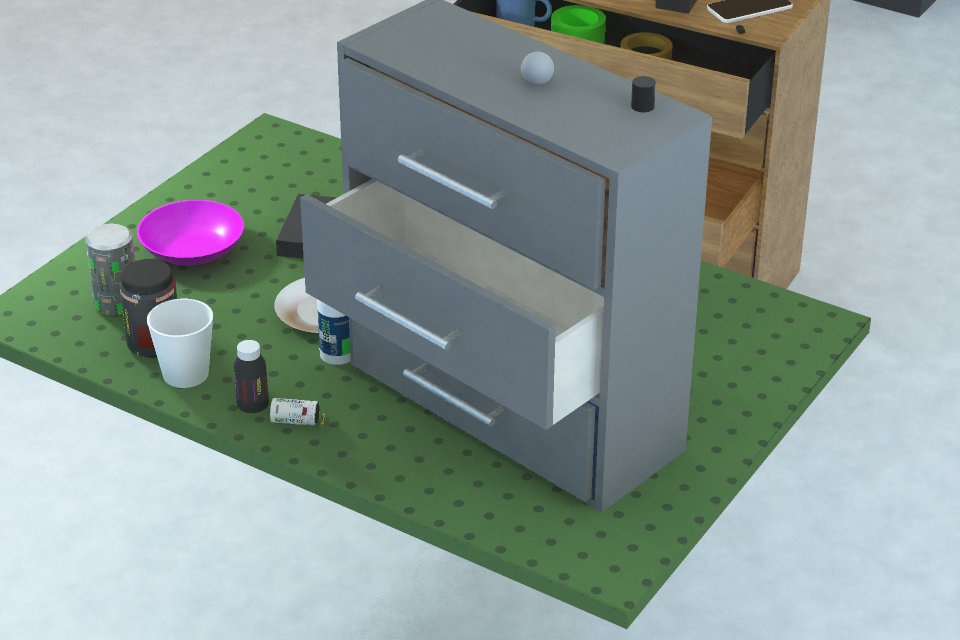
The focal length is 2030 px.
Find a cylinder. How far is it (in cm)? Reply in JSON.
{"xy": [643, 94], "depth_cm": 238.5}
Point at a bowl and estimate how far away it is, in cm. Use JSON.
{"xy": [190, 231], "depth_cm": 310.0}
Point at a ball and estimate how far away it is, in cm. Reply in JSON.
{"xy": [537, 68], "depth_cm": 242.6}
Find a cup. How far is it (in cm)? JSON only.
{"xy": [182, 340], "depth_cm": 272.9}
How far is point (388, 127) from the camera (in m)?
2.524
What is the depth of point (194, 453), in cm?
374.8
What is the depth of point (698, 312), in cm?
294.0
